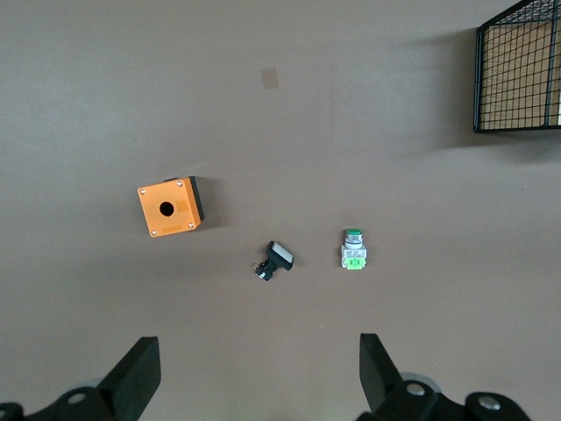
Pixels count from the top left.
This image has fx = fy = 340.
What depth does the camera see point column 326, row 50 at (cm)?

It's 51.6cm away.

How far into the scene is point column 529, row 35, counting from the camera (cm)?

That's 50.3cm.

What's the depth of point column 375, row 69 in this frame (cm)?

The depth is 52.2cm.

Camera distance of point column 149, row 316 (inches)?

I'd estimate 24.1in.

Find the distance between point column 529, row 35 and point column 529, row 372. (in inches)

That's roughly 23.2in.

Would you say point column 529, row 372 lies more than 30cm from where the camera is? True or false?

True

